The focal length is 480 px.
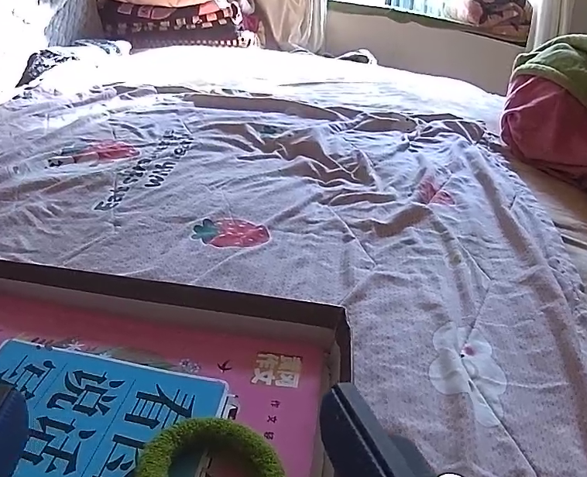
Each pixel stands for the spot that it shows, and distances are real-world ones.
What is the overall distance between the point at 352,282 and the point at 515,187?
1.296 feet

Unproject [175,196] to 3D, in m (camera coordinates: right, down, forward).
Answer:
(-0.133, -0.049, 0.529)

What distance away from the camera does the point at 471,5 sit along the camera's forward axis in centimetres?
250.0

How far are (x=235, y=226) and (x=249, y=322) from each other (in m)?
0.17

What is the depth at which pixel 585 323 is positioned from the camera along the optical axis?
0.39m

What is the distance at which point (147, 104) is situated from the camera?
0.84m

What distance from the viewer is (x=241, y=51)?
5.113ft

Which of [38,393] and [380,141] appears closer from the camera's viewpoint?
[38,393]

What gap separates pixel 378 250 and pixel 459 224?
13.0 cm

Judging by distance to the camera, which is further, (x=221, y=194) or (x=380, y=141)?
(x=380, y=141)

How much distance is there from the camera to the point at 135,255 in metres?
0.42

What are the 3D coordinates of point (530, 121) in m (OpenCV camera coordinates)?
(0.464, -0.220, 0.811)

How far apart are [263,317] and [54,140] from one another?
499 millimetres

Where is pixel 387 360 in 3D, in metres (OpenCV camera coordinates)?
(0.071, 0.086, 0.334)

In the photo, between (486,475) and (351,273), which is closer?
(486,475)

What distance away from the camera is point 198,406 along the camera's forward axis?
271 millimetres

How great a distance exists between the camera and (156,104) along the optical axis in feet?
2.76

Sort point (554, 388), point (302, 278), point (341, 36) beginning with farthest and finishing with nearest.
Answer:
point (341, 36) → point (302, 278) → point (554, 388)

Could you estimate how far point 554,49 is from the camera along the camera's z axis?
869 millimetres

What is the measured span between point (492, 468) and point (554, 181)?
0.66 metres

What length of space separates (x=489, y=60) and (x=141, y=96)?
8.143ft

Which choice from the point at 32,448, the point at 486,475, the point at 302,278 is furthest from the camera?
the point at 302,278

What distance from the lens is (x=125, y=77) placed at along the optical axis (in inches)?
40.91
